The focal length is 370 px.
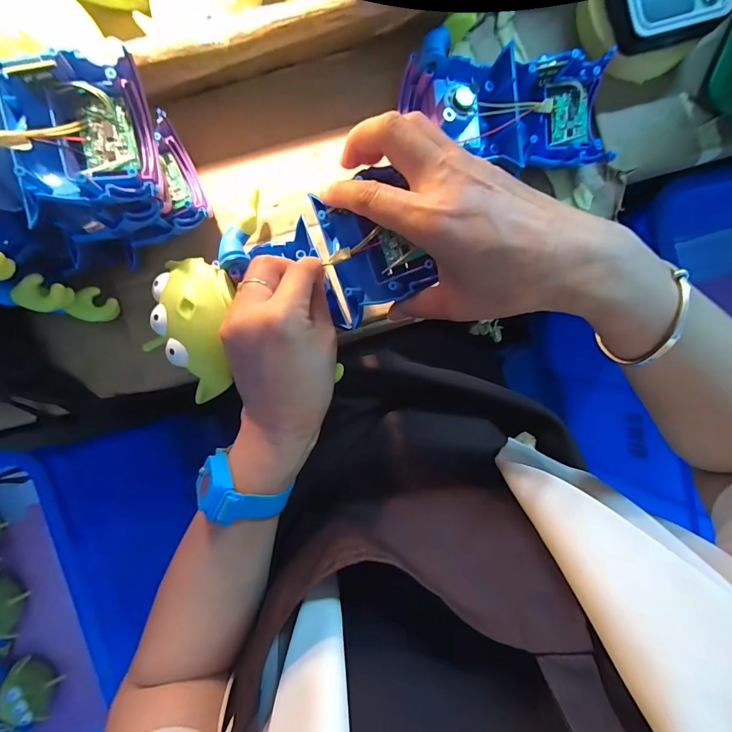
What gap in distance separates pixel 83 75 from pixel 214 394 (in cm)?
20.9

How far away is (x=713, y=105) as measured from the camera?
32.2cm

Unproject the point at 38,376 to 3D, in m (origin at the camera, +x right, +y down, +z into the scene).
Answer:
(-0.281, 0.009, 0.320)

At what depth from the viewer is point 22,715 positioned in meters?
0.608

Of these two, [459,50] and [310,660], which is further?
[459,50]

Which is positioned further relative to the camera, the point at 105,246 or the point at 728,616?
the point at 105,246

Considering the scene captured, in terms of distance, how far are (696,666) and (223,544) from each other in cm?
25.0

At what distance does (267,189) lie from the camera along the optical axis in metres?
0.330

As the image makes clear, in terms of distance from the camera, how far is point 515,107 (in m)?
0.292

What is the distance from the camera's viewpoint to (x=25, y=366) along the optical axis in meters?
0.314

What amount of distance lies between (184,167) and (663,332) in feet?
1.161

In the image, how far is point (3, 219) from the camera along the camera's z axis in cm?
25.4

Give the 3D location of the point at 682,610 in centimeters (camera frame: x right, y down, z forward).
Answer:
(14.0, 10.8, 16.5)

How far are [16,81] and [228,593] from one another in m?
0.332

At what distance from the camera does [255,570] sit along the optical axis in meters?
0.262

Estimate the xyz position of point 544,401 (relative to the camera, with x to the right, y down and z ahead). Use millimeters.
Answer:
(340, 67, 711)

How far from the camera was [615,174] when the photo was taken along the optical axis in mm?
323

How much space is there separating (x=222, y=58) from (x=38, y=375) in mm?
296

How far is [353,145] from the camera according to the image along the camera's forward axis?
8.48 inches

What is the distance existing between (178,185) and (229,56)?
10.0 cm

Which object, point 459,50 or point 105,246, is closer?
point 105,246

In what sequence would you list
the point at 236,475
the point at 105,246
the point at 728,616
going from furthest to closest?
the point at 105,246, the point at 236,475, the point at 728,616

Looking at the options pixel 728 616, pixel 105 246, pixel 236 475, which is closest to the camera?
pixel 728 616
